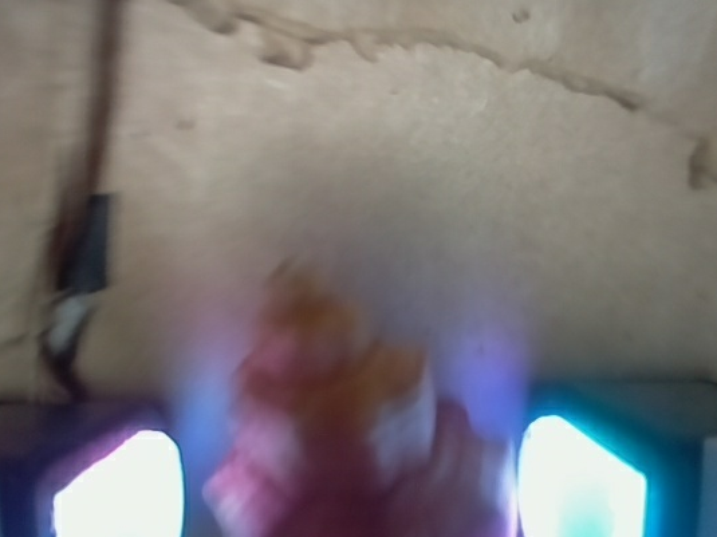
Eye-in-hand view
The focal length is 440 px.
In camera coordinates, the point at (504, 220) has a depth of 71 millimetres.
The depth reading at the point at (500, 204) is 71 millimetres.
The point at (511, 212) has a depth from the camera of 71 millimetres.
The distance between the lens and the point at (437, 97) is 70 millimetres.
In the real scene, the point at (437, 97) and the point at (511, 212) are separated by 21 millimetres, point to point.
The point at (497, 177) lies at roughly 71 millimetres from the camera.
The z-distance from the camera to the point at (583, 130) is 72 millimetres.
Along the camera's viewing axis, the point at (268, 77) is 67 millimetres out.
